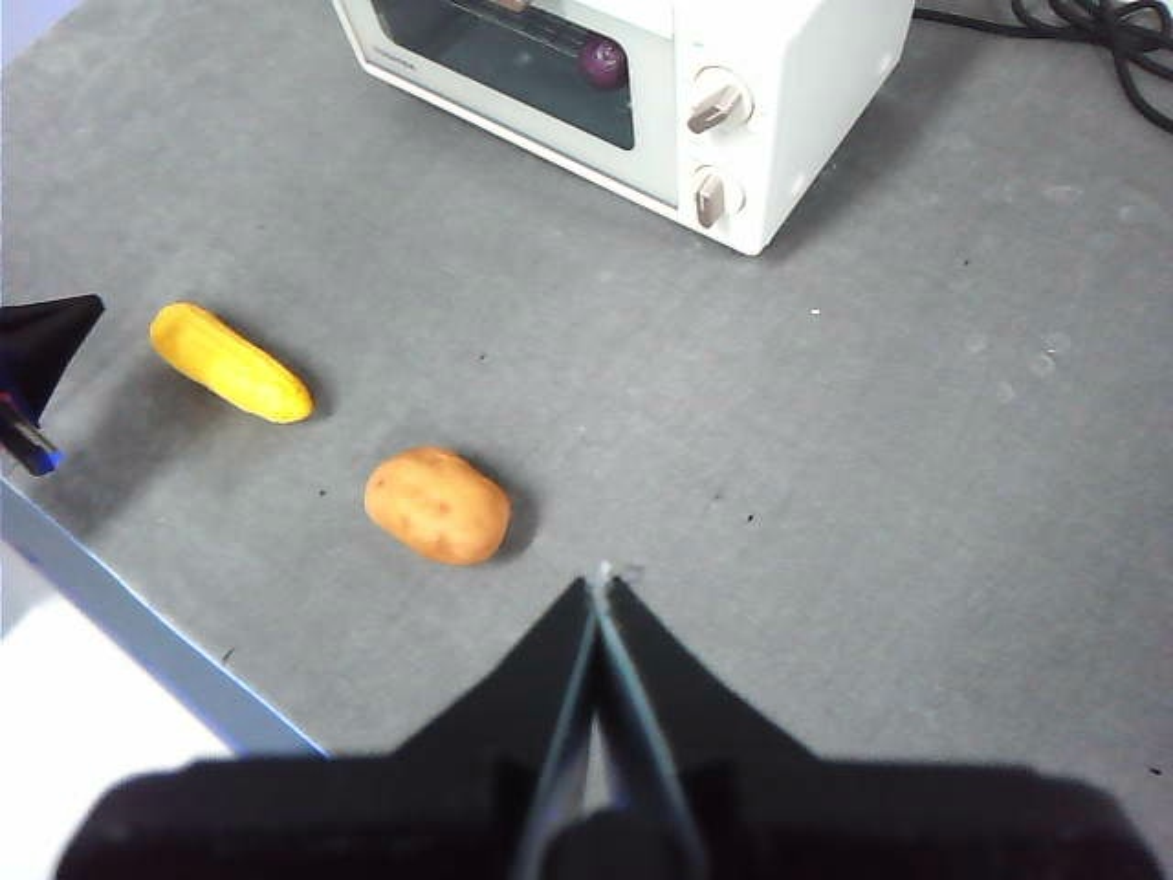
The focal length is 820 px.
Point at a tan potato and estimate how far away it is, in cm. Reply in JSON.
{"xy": [426, 494], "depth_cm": 47.9}
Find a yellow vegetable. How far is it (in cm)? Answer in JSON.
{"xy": [193, 340], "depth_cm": 55.8}
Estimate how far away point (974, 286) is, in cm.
56.5
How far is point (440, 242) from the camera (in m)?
0.617
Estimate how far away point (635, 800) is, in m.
0.100
